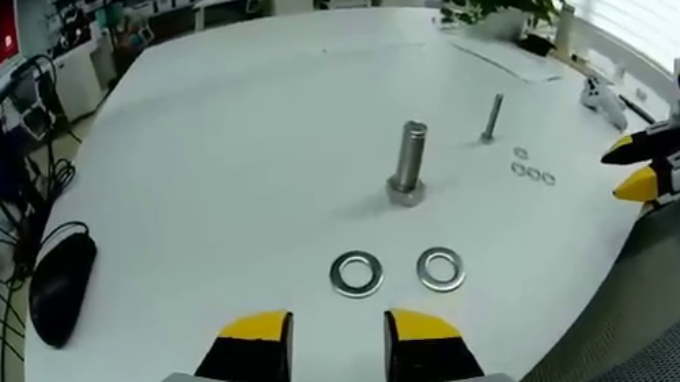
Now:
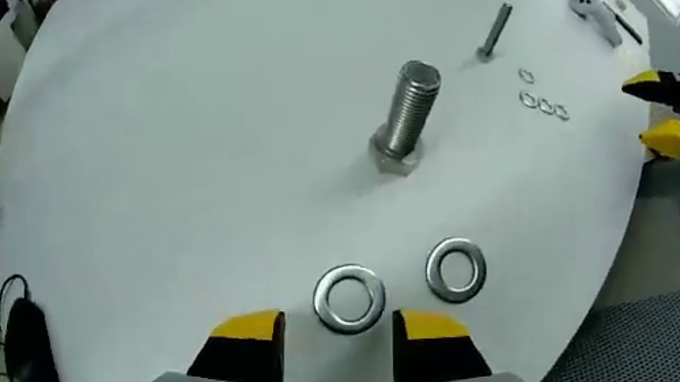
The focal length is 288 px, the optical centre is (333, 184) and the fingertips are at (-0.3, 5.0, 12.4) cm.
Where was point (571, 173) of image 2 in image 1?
[553, 220]
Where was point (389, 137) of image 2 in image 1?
[399, 177]
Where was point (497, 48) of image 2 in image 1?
[496, 132]
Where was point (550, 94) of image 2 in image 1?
[540, 166]
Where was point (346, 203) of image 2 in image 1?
[358, 221]
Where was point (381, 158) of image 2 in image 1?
[392, 193]
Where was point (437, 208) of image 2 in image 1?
[430, 229]
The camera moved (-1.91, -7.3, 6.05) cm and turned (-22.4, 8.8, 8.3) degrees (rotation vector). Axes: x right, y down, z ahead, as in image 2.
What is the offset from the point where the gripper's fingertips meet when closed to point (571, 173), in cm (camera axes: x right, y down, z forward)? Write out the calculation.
Same point in image 1: (553, 220)
Lens distortion: too large to triangulate
Depth ≈ 16.9 cm
Right of the camera ≈ 18.7 cm
Down from the camera ≈ -0.9 cm
From the fingertips = (right, down, depth) - fingertips = (18.7, -0.9, 16.9) - (-0.3, 5.0, 12.4) = (19.0, -5.9, 4.5) cm
Would the fingertips close on that exact spot? no
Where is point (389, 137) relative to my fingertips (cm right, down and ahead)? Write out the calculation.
Same point in image 1: (399, 177)
Lens distortion: small
With the camera's turn undone = (399, 177) rotated by (22.4, -8.8, -8.3) degrees = (347, 52)
Parallax in y = 52 - 137 = -85 px
Pixels from centre = 52 - 184 = -132 px
Depth = (focal length · move down - pixels from centre · move ahead) / parallax = (288 · (-7.3) - (-132) · 6.05) / (-85) = (-2102.4 - (-798.6)) / (-85) = -1303.8 / (-85) = 15.3 cm
Right of the camera = (x - centre x) · depth / focal length = (389 - 333) · 15.3 / 288 = 3.0 cm
Down from the camera = (y - centre y) · depth / focal length = (137 - 184) · 15.3 / 288 = -2.5 cm
From the fingertips = (right, down, depth) - fingertips = (3.0, -2.5, 15.3) - (-0.3, 5.0, 12.4) = (3.3, -7.5, 2.9) cm
Would the fingertips close on that exact spot? no
